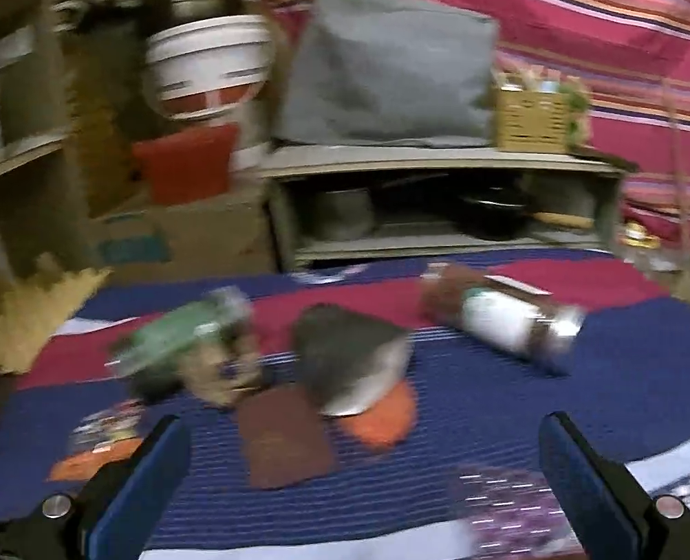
Work out which of the brown wrapper at (286, 440) and the purple patterned wrapper at (506, 509) is closer to the camera.
Answer:
the purple patterned wrapper
Tell me the distance between the camera and the dark silver-lined pouch at (348, 358).
Answer:
29.3 centimetres
So how far away from us is the green packet at (183, 330) in this picture?
Answer:
33.5 centimetres
Work out how far the spot at (147, 109) is from the camera's viewpoint.
Answer:
92.0 centimetres
The spot at (640, 196) and the tabletop at (671, 385): which is further from the camera?
Answer:
the spot at (640, 196)
Which is at less depth: the spot at (164, 543) or the orange scrap at (389, 420)?
Answer:
the spot at (164, 543)
Taking 90 centimetres as the threshold, is the spot at (131, 288) beyond it from the camera?
Answer:
no
